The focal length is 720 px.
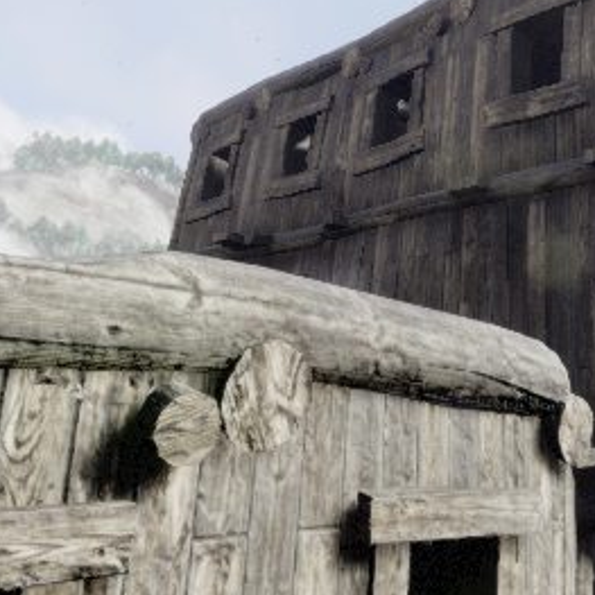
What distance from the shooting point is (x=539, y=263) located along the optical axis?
6899 millimetres

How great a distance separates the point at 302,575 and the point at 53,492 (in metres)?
1.07

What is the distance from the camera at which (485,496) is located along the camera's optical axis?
12.0ft

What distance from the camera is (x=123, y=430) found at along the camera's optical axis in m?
2.76

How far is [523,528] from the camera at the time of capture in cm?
383

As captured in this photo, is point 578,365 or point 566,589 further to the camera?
point 578,365

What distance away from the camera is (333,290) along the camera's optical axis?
346cm

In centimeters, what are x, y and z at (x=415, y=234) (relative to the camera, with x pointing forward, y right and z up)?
(855, 145, 77)

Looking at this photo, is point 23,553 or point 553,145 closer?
point 23,553

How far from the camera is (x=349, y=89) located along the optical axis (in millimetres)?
10426

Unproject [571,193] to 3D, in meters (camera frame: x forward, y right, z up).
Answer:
(6.81, 2.74, 1.05)

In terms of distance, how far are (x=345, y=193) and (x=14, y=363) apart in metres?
7.77

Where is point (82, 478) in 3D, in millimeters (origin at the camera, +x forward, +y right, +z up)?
(2664, -675, -598)

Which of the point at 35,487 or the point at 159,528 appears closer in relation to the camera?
the point at 35,487

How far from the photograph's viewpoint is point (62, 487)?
8.62 ft

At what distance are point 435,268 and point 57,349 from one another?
6.04 metres

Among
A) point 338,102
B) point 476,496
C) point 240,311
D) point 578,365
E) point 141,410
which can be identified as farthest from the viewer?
point 338,102

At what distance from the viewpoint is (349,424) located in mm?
3335

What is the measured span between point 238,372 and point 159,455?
44cm

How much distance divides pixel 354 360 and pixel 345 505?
2.09ft

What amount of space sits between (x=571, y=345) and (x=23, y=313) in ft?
17.3

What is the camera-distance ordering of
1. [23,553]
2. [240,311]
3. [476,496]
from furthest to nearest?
[476,496] > [240,311] > [23,553]

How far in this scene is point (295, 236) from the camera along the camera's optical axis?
10.5m
